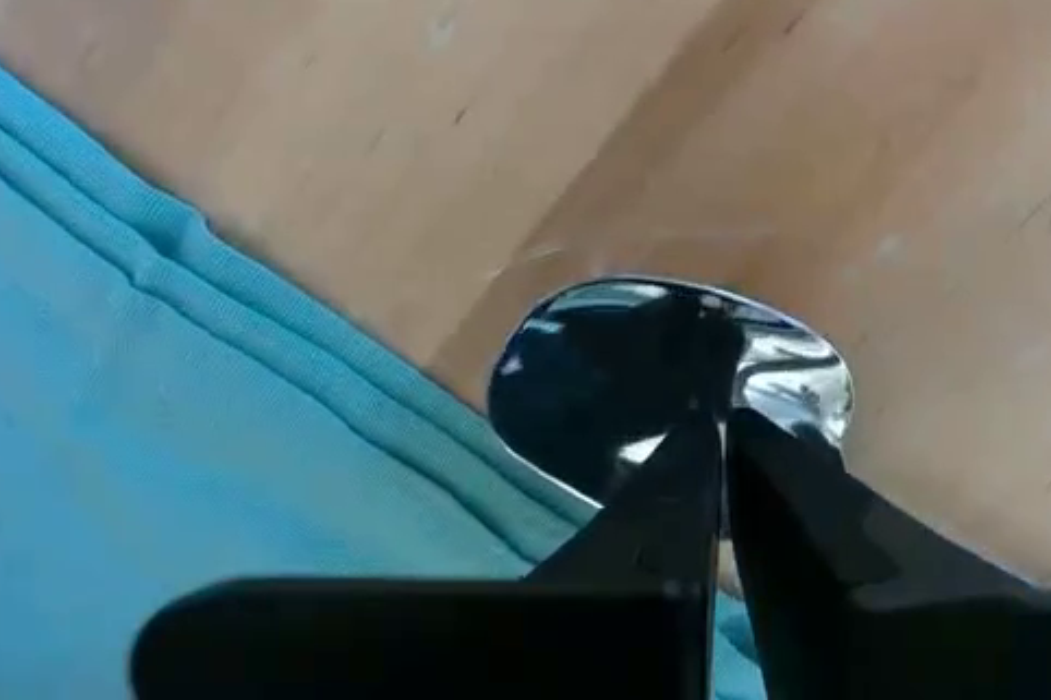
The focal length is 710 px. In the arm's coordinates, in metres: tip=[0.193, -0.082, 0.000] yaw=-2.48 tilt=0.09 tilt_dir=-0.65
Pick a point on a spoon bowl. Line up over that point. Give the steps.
Spoon bowl: at (672, 369)
Going straight down, the gripper lands at: (695, 410)
Offset right in the picture: about -0.004 m
Offset up in the picture: about 0.011 m
Picture right, in the arm's axes = (cos(yaw), sin(yaw)) = (cos(-2.48), sin(-2.48)) = (-0.789, -0.614)
Picture up, in the arm's axes = (-sin(yaw), cos(yaw)) = (0.614, -0.789)
Move = offset right * picture right + offset up * picture up = -0.004 * (-0.789, -0.614) + 0.011 * (0.614, -0.789) = (0.010, -0.006) m
New position = tip + move = (0.193, -0.082) + (0.010, -0.006) = (0.203, -0.088) m
Distance to move = sqrt(0.010^2 + (-0.006)^2) = 0.012 m
Lined up to begin with (within 0.02 m)? 0.012 < 0.02, so yes
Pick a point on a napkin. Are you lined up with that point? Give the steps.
Napkin: at (127, 417)
Going straight down, the gripper lands at: (695, 410)
Offset right in the picture: about -0.098 m
Offset up in the picture: about 0.000 m
Picture right, in the arm's axes = (cos(yaw), sin(yaw)) = (cos(-2.48), sin(-2.48)) = (-0.789, -0.614)
Picture up, in the arm's axes = (-sin(yaw), cos(yaw)) = (0.614, -0.789)
Move = offset right * picture right + offset up * picture up = -0.098 * (-0.789, -0.614) + 0.000 * (0.614, -0.789) = (0.077, 0.060) m
New position = tip + move = (0.193, -0.082) + (0.077, 0.060) = (0.270, -0.022) m
Distance to move = sqrt(0.077^2 + 0.060^2) = 0.098 m
Lined up (within 0.02 m)? 0.098 >= 0.02, so no
